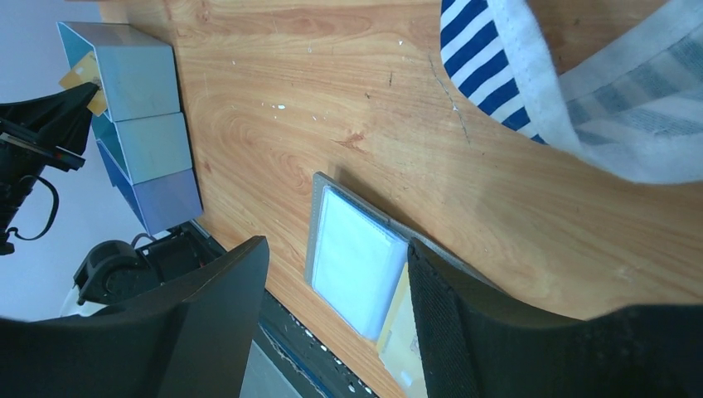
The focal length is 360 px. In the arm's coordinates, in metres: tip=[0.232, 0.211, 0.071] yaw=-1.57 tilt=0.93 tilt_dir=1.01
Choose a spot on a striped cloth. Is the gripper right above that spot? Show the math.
Striped cloth: pixel (616, 112)
Spot straight below the gripper: (420, 205)
Gap right in the image ≈ 0.075 m
Gap up in the image ≈ 0.061 m
Image right, in the arm's axes = (cos(yaw), sin(yaw)) = (cos(-1.57), sin(-1.57)) = (0.001, -1.000)
Image up, in the arm's axes = (-sin(yaw), cos(yaw)) = (1.000, 0.001)
Move = gap right × image right + gap up × image up = 0.075 × (0.001, -1.000) + 0.061 × (1.000, 0.001) = (0.061, -0.075) m
Goal = tip + move = (0.232, 0.211) + (0.061, -0.075) = (0.293, 0.136) m
Length of the move = √(0.061² + (-0.075)²) = 0.097 m
Lined up (within 0.02 m)? 0.097 ≥ 0.02, so no
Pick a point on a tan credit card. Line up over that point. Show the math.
Tan credit card: pixel (84, 74)
Spot straight below the gripper: (420, 205)
Gap right in the image ≈ -0.393 m
Gap up in the image ≈ 0.043 m
Image right, in the arm's axes = (cos(yaw), sin(yaw)) = (cos(-1.57), sin(-1.57)) = (0.001, -1.000)
Image up, in the arm's axes = (-sin(yaw), cos(yaw)) = (1.000, 0.001)
Move = gap right × image right + gap up × image up = -0.393 × (0.001, -1.000) + 0.043 × (1.000, 0.001) = (0.043, 0.393) m
Goal = tip + move = (0.232, 0.211) + (0.043, 0.393) = (0.275, 0.604) m
Length of the move = √(0.043² + 0.393²) = 0.395 m
Lined up already (within 0.02 m)? 0.395 ≥ 0.02, so no
